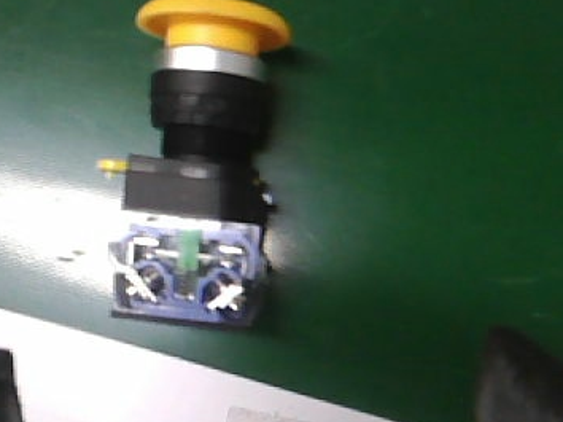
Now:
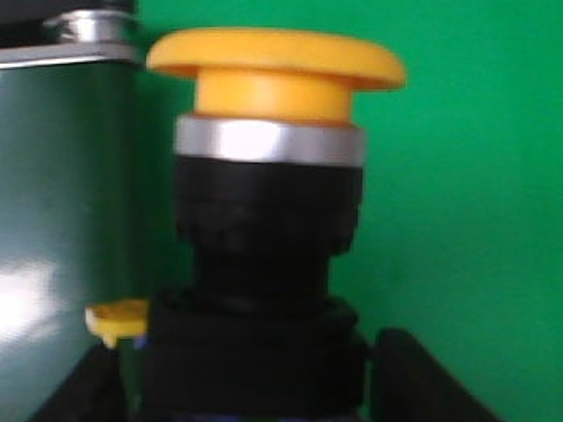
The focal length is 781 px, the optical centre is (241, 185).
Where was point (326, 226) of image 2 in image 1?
moved
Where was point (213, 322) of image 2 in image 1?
moved
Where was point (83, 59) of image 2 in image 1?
out of view
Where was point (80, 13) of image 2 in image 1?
out of view
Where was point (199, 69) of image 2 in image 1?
moved
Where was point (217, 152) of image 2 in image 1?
moved
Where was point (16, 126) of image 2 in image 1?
out of view
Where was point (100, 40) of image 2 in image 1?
out of view
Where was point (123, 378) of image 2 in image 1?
on the gripper
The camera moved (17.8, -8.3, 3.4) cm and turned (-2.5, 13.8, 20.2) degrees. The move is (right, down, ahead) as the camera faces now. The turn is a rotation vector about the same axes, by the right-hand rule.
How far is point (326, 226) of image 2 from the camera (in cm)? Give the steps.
Same point in image 1: it moved, so can't triangulate
Depth by eye ≈ 10.4 cm
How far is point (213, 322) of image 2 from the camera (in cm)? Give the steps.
Same point in image 1: it moved, so can't triangulate
Depth by eye ≈ 10.1 cm
